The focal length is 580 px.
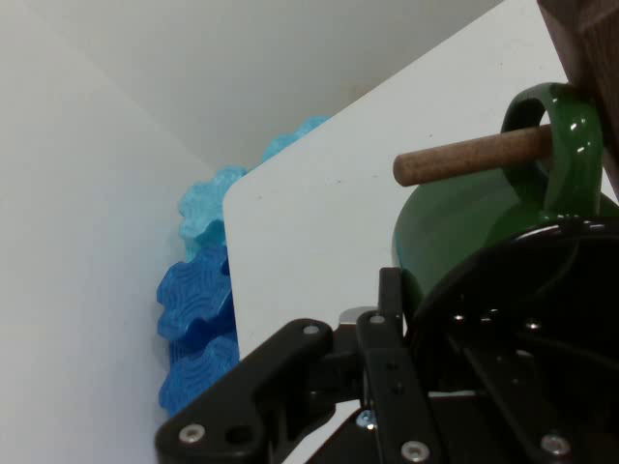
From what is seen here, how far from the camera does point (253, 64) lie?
107.0 centimetres

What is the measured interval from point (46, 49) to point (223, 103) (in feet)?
1.046

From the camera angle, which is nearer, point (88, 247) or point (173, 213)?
point (88, 247)

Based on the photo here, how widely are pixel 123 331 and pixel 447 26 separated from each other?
0.769m

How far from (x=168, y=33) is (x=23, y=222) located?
1.591 feet

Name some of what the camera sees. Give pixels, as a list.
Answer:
- green mug [464,226]
- wooden peg [464,159]

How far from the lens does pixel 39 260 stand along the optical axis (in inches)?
25.93

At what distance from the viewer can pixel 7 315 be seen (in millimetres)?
581

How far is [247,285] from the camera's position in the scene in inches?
25.30

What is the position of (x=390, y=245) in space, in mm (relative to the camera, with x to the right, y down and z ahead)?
(77, 13, 560)

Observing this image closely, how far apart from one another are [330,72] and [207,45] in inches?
9.02

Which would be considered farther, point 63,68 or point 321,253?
point 63,68

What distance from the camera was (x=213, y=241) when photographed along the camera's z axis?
32.20 inches

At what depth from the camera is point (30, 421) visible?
53.8cm

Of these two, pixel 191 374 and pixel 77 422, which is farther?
pixel 191 374

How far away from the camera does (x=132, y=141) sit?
99.7 cm

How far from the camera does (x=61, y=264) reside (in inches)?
26.95

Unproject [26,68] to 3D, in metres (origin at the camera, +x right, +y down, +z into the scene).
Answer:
(-0.406, -0.234, 0.846)
